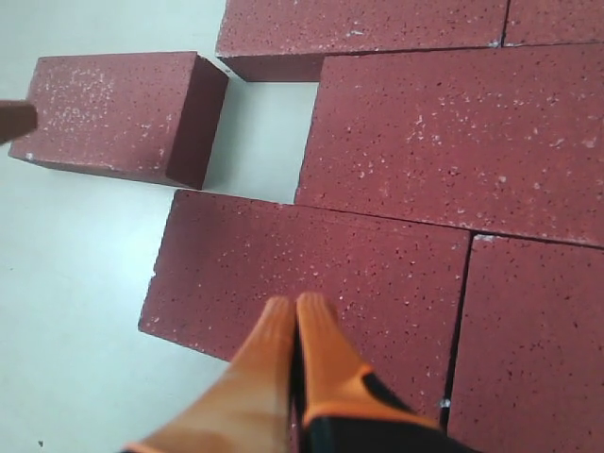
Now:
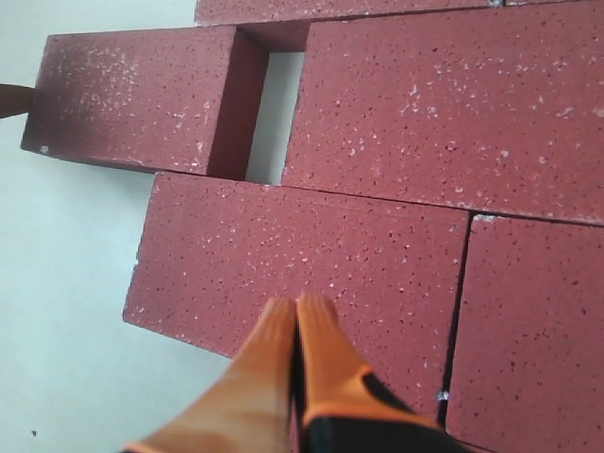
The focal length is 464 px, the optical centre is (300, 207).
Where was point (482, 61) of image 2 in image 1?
[482, 95]
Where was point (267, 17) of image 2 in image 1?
[284, 50]
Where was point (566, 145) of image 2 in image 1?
[559, 173]
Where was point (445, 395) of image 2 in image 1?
[447, 403]
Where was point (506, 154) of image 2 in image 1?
[504, 179]
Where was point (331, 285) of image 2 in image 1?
[340, 298]
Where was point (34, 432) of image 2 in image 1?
[41, 442]
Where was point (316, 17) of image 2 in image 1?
[330, 51]
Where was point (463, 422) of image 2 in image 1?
[464, 428]
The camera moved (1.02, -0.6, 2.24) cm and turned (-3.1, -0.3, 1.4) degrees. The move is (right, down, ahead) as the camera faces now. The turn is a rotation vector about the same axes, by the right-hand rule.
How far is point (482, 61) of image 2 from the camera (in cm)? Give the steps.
Same point in image 1: (482, 95)
Lens distortion: small
Without the rotation = (482, 95) rotated by (3.1, 0.3, -1.4) degrees = (484, 63)
Shift in x = 484 − 482 = 2 px, too small to triangulate
Estimated depth ≈ 27.1 cm
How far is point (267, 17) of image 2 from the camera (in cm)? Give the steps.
Same point in image 1: (284, 50)
Lens distortion: small
Without the rotation = (284, 50) rotated by (3.1, 0.3, -1.4) degrees = (282, 22)
Shift in x = 282 − 267 = 15 px
Pixels from centre = 282 − 300 = -18 px
Depth = (focal length × move right − pixels from centre × move ahead) / shift = (464 × 1.02 − (-18) × 2.24) / 15 = (473.28 − (-40.32)) / 15 = 513.6 / 15 = 34.2 cm
